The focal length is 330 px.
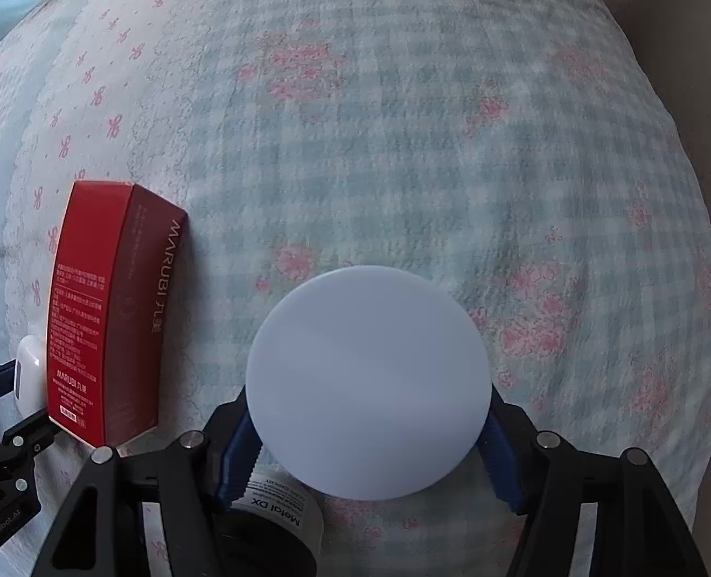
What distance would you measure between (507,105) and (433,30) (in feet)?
0.187

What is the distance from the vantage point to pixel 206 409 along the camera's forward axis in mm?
121

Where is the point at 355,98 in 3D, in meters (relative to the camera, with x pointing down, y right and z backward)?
(-0.082, -0.001, -0.126)

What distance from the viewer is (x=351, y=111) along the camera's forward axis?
12.5 cm

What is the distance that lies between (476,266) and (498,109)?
0.075m

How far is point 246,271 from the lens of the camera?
0.123 metres

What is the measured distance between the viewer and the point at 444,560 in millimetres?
110

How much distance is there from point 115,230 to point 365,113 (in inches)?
4.22

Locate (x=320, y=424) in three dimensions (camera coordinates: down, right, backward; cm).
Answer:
(3.5, -0.9, -8.0)

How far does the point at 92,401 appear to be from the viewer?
3.41 inches

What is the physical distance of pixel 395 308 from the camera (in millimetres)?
82

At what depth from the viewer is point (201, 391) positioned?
0.398 feet

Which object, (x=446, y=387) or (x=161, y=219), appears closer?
(x=446, y=387)

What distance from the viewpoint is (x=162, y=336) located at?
0.123 metres

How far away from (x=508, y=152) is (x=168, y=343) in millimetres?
166

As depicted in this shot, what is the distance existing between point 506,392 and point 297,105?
0.482 ft

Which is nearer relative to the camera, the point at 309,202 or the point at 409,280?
the point at 409,280

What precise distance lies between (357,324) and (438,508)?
0.095 meters

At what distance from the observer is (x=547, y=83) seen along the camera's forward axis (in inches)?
4.90

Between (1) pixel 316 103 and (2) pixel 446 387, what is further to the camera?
(1) pixel 316 103

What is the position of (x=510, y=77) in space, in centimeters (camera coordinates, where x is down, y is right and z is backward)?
(-10.4, 7.5, -12.5)
